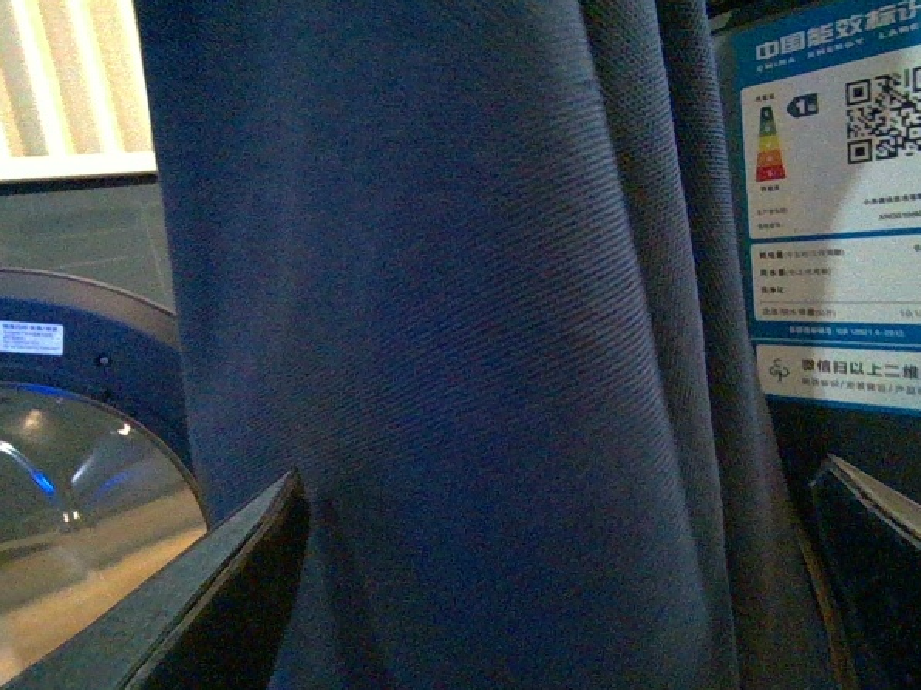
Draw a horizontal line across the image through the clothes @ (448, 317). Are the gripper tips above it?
no

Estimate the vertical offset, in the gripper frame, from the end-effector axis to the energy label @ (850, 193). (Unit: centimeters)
1.3 centimeters up

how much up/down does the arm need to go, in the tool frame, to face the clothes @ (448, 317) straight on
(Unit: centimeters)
3.2 centimeters up

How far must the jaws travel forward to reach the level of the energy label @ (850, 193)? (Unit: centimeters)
roughly 11.4 centimeters

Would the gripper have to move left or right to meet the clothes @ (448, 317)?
left

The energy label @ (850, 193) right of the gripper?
yes

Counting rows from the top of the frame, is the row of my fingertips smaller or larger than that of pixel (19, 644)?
smaller

